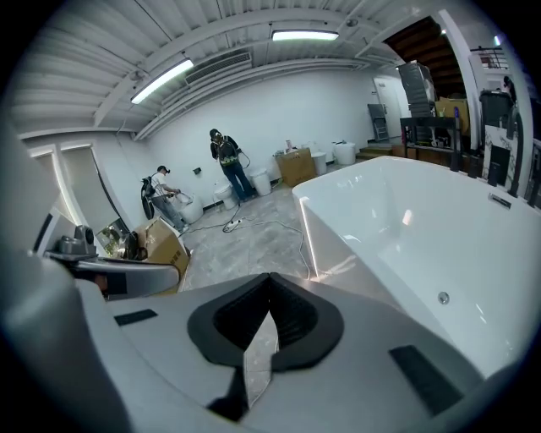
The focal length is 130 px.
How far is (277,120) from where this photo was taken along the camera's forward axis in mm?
2575

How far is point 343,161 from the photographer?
9.049 feet

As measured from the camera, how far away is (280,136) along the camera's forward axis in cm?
273.5

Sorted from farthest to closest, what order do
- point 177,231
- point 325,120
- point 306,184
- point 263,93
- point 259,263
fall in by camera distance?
1. point 325,120
2. point 263,93
3. point 177,231
4. point 259,263
5. point 306,184

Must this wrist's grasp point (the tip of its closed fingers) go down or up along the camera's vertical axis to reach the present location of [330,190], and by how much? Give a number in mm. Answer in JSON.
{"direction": "up", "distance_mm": 167}

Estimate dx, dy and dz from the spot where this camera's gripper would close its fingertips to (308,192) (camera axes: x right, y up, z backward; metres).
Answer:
(0.193, 0.152, -0.521)

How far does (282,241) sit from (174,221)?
2449 millimetres

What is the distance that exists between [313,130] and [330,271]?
3.31 meters

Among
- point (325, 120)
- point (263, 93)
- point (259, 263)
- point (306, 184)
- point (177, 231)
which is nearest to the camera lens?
point (306, 184)

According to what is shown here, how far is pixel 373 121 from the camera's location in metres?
2.59

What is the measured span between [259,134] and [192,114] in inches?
65.83

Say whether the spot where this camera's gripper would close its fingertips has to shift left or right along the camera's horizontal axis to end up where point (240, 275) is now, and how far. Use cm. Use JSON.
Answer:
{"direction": "left", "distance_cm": 25.1}

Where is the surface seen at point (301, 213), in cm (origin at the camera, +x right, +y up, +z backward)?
(13.3, -0.7, -57.4)

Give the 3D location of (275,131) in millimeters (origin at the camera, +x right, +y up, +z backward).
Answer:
(90, 1865, -2677)

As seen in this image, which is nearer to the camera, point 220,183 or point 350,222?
point 350,222

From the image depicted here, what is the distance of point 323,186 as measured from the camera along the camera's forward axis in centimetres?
64.3

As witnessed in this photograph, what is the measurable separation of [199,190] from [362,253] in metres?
3.52

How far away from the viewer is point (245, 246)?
1.30 meters

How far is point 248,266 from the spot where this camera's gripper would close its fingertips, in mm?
1029

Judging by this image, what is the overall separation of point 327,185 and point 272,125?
2.71 meters

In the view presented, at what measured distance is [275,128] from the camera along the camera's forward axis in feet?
8.69

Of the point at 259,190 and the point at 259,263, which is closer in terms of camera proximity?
the point at 259,263

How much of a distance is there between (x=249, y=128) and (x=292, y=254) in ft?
9.28

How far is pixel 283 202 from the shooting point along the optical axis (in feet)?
6.42

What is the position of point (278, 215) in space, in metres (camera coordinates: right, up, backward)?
(0.084, -0.041, -1.662)

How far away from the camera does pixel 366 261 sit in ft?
0.61
